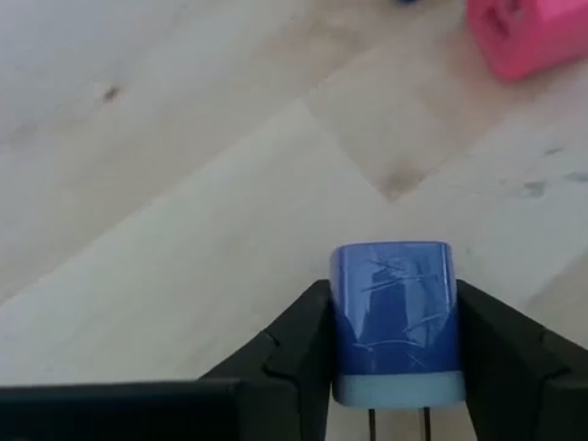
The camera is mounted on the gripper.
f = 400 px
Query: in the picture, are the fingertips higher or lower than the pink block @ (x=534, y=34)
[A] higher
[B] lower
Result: B
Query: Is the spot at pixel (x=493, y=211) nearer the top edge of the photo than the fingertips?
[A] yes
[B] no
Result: A
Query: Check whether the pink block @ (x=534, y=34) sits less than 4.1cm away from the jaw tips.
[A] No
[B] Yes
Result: A
